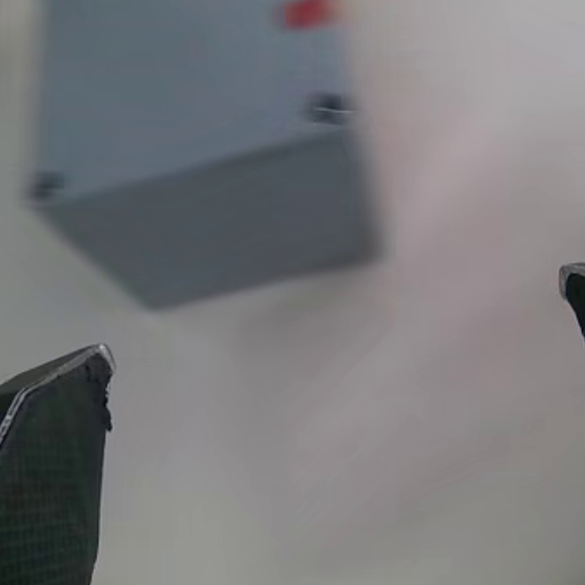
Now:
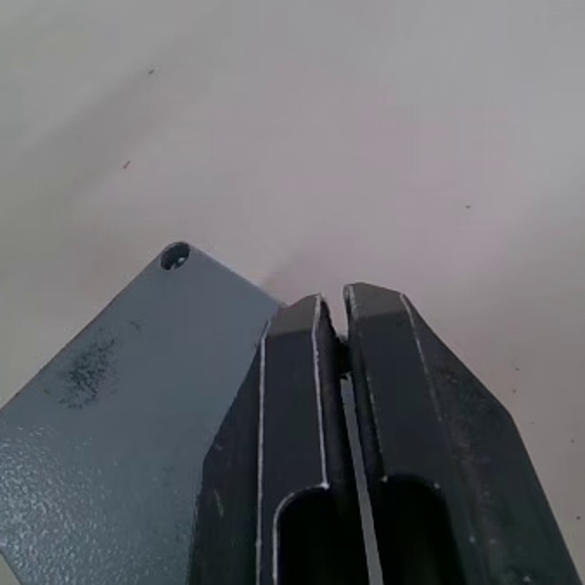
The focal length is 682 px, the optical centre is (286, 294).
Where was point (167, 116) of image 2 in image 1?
out of view
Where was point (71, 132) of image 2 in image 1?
out of view
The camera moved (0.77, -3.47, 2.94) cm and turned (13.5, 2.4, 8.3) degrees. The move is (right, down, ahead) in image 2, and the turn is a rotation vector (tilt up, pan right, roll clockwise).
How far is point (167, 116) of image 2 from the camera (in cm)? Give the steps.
In image 1: out of view, so can't triangulate
Depth ≈ 28.2 cm
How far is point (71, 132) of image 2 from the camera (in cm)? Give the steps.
In image 1: out of view, so can't triangulate
Depth ≈ 29.2 cm
